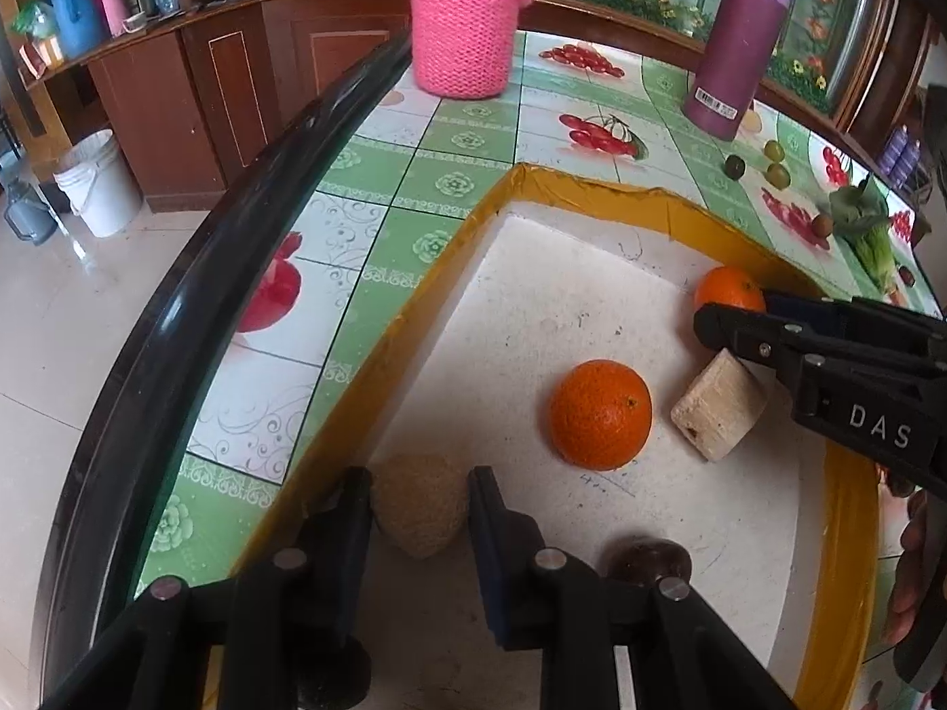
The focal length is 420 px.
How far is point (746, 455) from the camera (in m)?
0.132
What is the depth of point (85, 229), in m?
1.339
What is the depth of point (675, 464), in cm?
13.2
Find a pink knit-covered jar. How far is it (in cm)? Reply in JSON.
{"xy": [465, 41], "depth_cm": 21.7}
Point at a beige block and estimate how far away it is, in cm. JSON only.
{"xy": [720, 407], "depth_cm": 11.3}
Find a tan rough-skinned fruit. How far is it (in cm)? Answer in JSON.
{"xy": [421, 515], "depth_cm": 10.8}
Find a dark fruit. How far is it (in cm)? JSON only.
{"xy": [648, 559], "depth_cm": 9.9}
